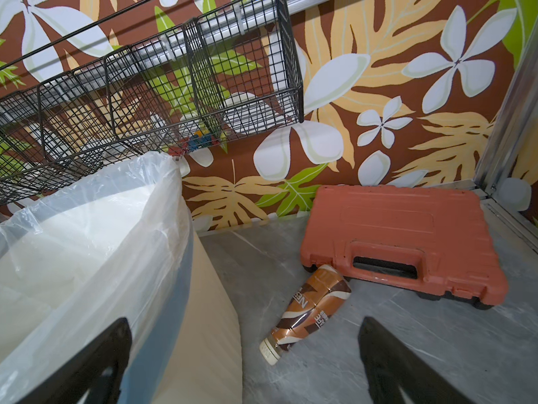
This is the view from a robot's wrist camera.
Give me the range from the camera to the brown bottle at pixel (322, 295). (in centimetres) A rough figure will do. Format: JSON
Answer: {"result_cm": 34}
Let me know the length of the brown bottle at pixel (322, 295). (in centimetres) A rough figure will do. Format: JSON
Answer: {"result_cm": 16}
